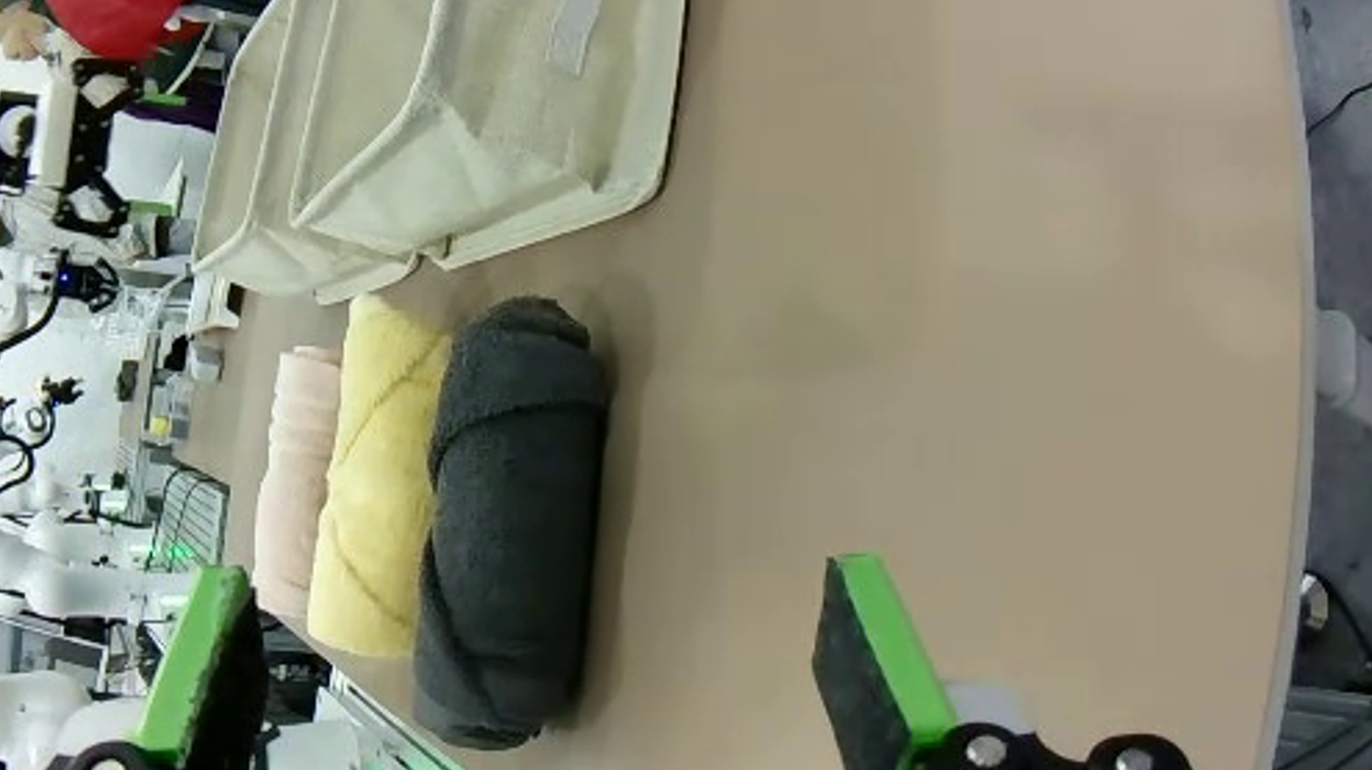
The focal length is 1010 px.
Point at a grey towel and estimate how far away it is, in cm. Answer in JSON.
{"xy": [516, 513], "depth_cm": 44.8}
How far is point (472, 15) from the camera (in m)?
0.444
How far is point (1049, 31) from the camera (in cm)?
30.3
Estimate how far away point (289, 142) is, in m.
0.712
